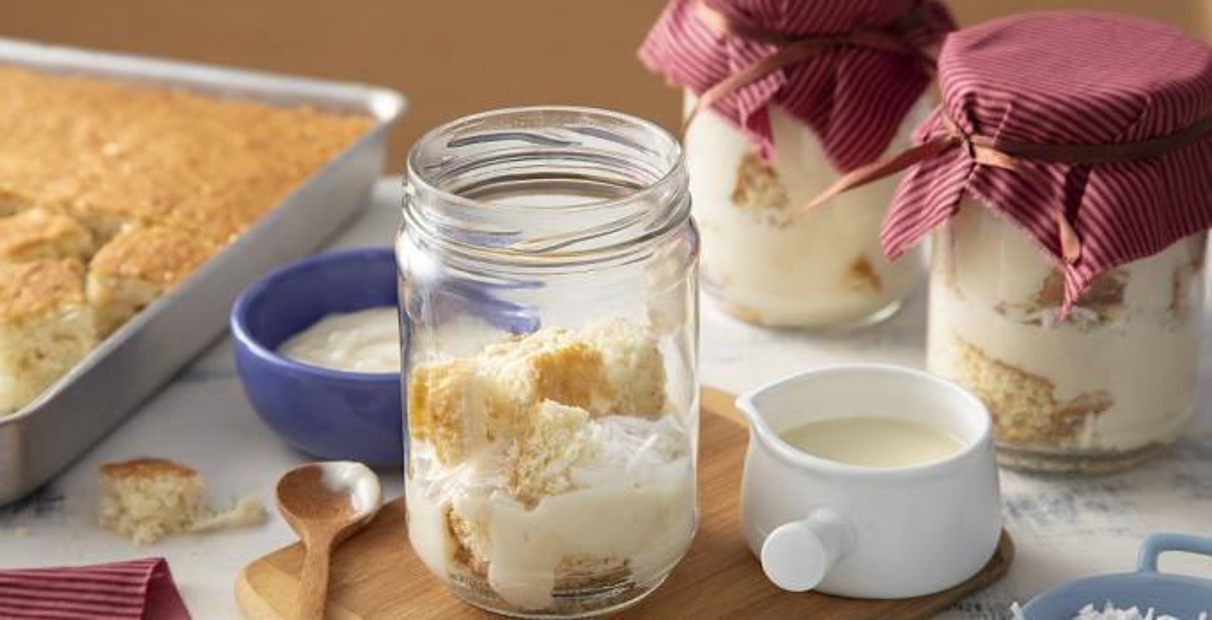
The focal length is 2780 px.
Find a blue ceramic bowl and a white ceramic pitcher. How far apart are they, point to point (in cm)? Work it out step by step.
Blue ceramic bowl: pixel (312, 388), depth ≈ 89.1 cm
White ceramic pitcher: pixel (869, 502), depth ≈ 81.5 cm
Gap in the image plane ≈ 17.4 cm
Depth gap = 89.1 − 81.5 = 7.6 cm
Straight-line distance = √(gap in the image plane² + depth gap²) = √(17.4² + 7.6²) = 19.0 cm
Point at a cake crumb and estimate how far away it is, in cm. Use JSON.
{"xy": [163, 502], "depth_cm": 88.2}
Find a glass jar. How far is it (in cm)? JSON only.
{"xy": [1072, 358], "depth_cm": 88.1}
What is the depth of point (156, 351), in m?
0.954
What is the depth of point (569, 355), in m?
0.793
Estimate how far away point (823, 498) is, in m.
0.818
